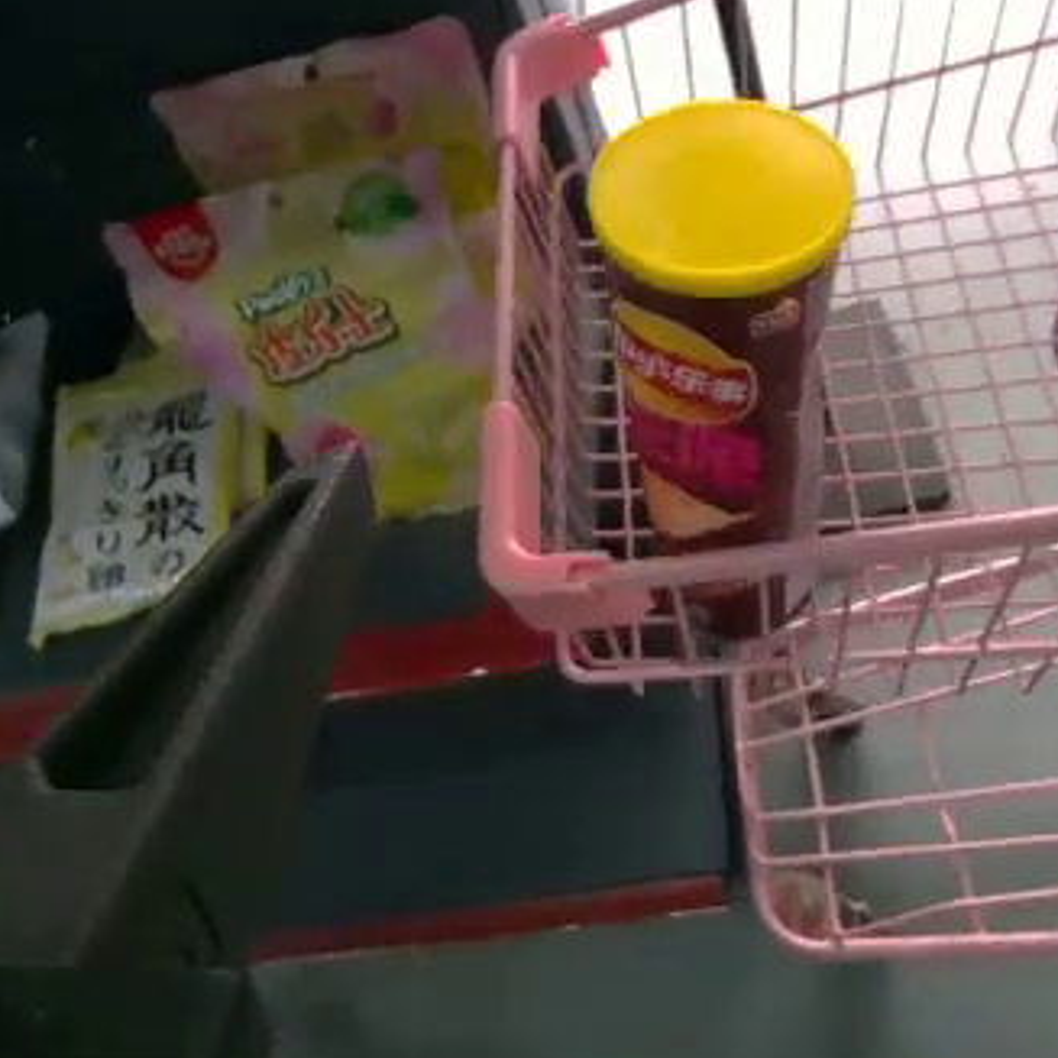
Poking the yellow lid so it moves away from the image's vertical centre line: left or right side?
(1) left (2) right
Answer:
(1)
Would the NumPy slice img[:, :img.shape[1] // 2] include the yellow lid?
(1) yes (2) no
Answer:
(2)
